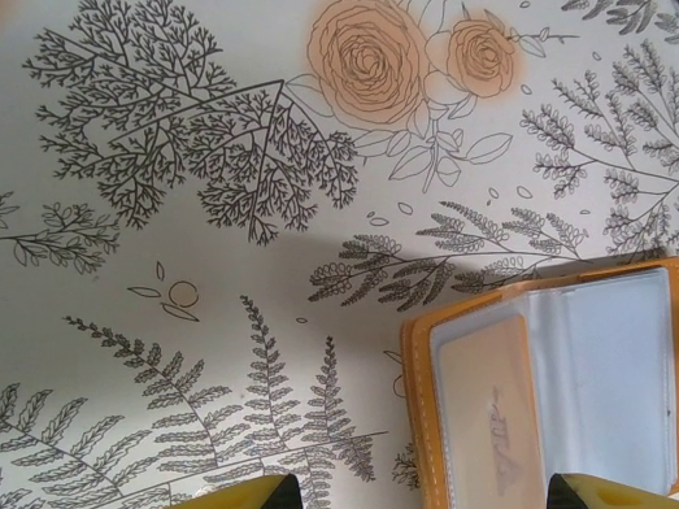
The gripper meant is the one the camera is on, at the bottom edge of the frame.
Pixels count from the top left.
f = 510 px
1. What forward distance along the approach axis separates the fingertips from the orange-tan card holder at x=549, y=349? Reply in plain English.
In the pointing direction, the distance still to close between the jaws and the orange-tan card holder at x=549, y=349 is 0.088 meters.
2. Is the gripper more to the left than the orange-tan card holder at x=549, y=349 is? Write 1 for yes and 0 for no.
1
